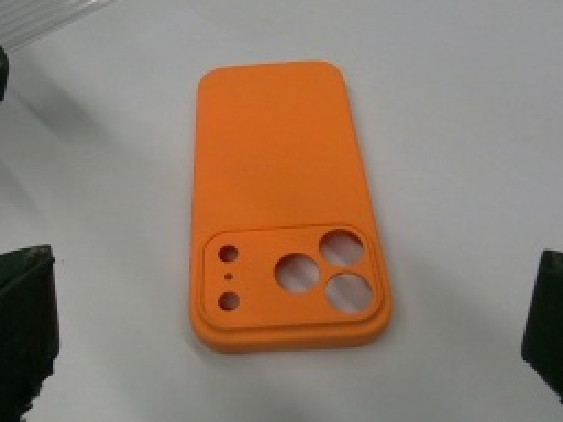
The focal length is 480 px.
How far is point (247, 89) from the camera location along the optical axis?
243 mm

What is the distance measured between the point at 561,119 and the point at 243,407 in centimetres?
20.0

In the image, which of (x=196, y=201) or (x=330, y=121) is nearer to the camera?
(x=196, y=201)

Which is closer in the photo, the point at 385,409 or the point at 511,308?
the point at 385,409

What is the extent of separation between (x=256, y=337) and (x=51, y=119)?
174 mm

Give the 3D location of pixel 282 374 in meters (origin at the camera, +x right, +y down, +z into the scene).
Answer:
(0.000, 0.059, 0.171)

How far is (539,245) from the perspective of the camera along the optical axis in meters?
0.200

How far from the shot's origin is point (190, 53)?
0.282m

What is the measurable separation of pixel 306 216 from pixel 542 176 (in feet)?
0.357

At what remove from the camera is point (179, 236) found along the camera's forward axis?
8.14 inches

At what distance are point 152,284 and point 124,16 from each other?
7.97 inches

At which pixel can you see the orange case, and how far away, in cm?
(282, 209), 19.8 cm

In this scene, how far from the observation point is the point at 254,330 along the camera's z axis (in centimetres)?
16.7

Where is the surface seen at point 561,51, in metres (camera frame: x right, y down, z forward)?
(0.149, -0.085, 0.269)

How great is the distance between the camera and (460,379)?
0.169m

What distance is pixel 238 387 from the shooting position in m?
0.169

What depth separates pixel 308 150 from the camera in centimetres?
21.7

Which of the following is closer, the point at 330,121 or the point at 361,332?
the point at 361,332
